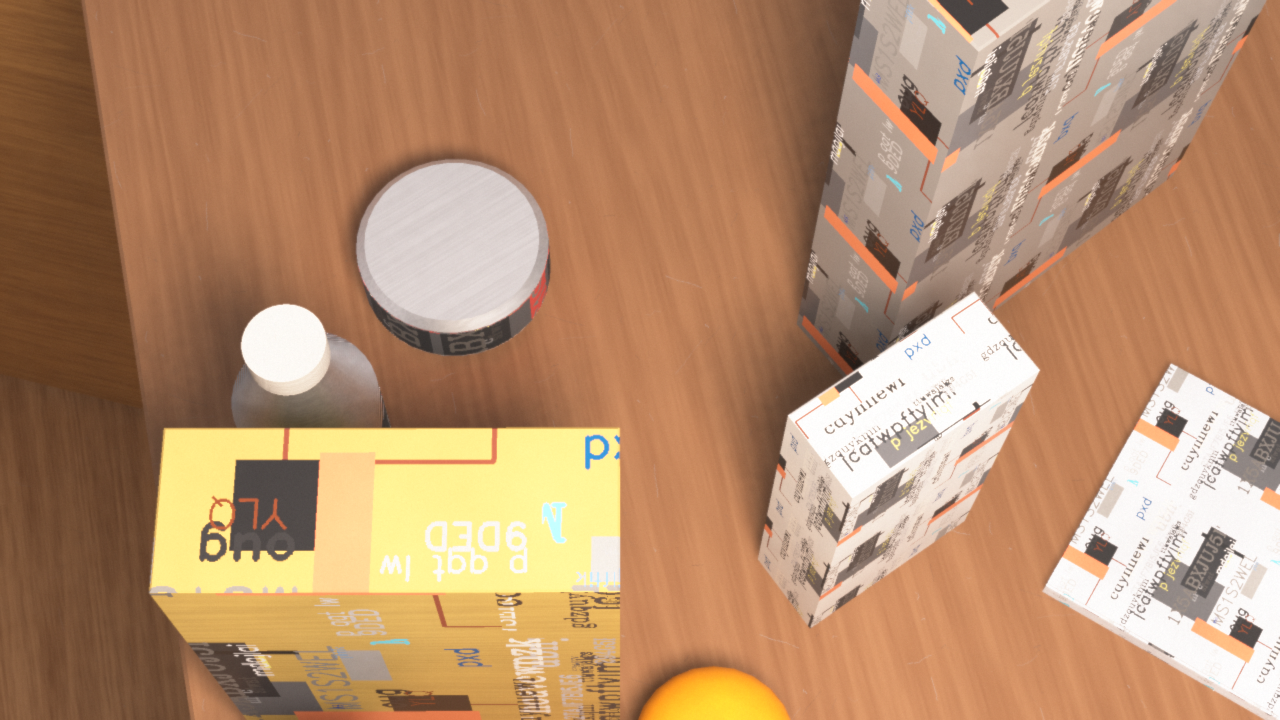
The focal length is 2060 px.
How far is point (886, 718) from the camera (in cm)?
86.2
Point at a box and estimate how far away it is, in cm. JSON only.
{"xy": [891, 457], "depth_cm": 71.9}
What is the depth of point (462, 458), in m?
0.693
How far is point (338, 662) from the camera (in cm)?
76.2
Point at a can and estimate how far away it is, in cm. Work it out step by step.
Pixel: (454, 257)
Endpoints: (440, 160), (468, 354)
Size in pixels = √((468 - 440)² + (354 - 160)²) = 196 px
Physical size ≈ 8.8 cm
Depth = focal length × physical size / size in pixels = 2060 × 8.8 / 196 = 92.5 cm
